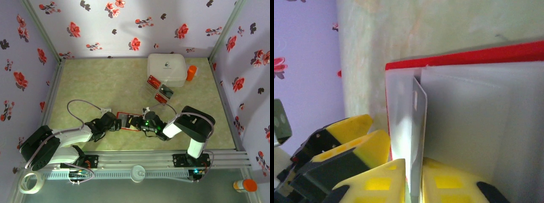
My fingers vs the thin grey card at x=419, y=122: how far apart, left to right?
That's 0.5 cm right.
How far should the fingers shift up or down, in the wrist frame, to be in line with the thin grey card at x=419, y=122?
Moving 0.7 cm up aligns it.
At what distance from the camera does the thin grey card at x=419, y=122 appear?
The camera is 12.2 cm from the thin grey card at x=419, y=122.
